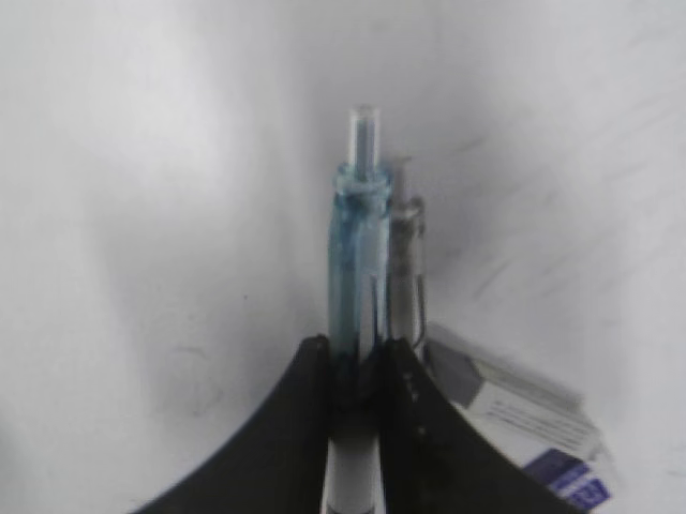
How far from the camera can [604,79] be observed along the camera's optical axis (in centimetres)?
13.2

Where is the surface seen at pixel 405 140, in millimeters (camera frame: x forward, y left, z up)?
(133, -16, 24)

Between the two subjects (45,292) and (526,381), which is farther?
(526,381)

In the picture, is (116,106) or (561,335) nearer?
(116,106)

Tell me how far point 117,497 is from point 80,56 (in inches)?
5.05

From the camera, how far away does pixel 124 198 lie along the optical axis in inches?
5.21

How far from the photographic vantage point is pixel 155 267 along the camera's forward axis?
5.48 inches

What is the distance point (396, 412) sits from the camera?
0.303 feet

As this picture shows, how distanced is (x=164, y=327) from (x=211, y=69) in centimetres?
7.0

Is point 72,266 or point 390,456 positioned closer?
point 390,456

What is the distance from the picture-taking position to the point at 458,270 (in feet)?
0.483

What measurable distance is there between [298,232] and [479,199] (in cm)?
4.9

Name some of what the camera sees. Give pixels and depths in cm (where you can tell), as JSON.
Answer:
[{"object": "blue-barrelled pen", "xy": [358, 245]}, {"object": "blue-and-white eraser", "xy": [530, 422], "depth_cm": 15.3}]

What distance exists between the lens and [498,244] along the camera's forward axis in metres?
0.145

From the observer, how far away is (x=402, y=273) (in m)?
0.140

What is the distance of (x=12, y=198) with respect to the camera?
0.427ft

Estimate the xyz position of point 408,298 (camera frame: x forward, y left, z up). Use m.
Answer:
(0.143, -0.018, -0.017)

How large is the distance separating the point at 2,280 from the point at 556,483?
0.172 meters
